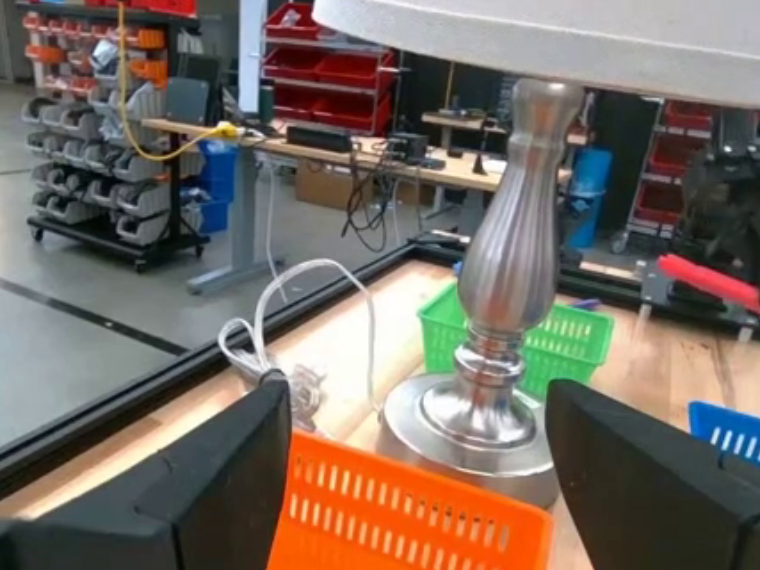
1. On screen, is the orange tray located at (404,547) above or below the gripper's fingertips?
The orange tray located at (404,547) appears below the gripper's fingertips in the camera image.
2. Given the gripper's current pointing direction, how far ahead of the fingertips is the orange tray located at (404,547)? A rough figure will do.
Something like 14 centimetres.
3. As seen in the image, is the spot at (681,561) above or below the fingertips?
The spot at (681,561) appears below the fingertips in the image.
